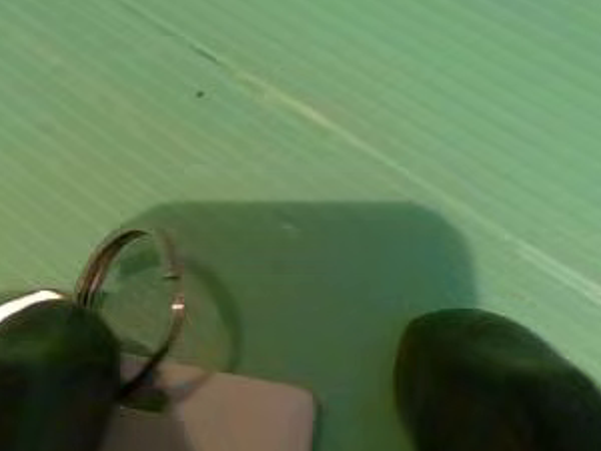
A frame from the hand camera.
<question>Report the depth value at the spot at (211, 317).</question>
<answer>Roughly 4.4 inches.</answer>
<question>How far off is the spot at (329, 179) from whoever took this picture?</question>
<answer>Roughly 4.7 inches.</answer>
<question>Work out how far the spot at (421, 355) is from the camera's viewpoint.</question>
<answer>Roughly 3.9 inches.</answer>
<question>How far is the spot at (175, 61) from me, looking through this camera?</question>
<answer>Roughly 5.0 inches.</answer>
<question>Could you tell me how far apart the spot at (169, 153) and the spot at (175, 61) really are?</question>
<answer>Roughly 0.6 inches.</answer>
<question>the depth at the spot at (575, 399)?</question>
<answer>Roughly 3.1 inches.</answer>
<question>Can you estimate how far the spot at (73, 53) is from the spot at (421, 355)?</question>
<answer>Roughly 2.8 inches.</answer>
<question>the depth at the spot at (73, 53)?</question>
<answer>Roughly 5.0 inches.</answer>
